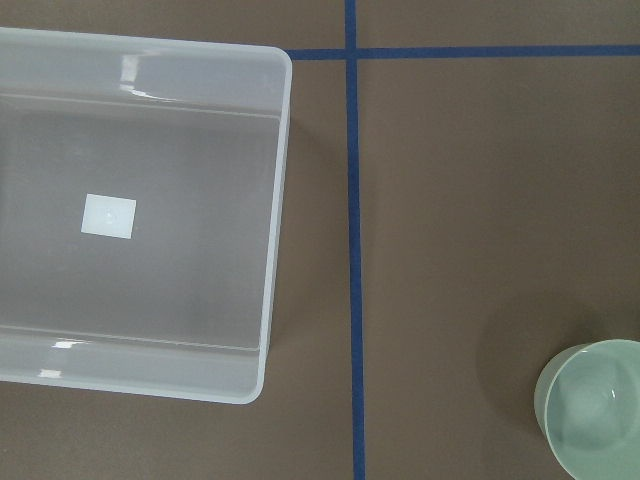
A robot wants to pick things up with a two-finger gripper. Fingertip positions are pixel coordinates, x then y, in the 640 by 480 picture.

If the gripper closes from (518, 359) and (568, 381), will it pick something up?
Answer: Yes

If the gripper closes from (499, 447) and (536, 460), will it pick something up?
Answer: No

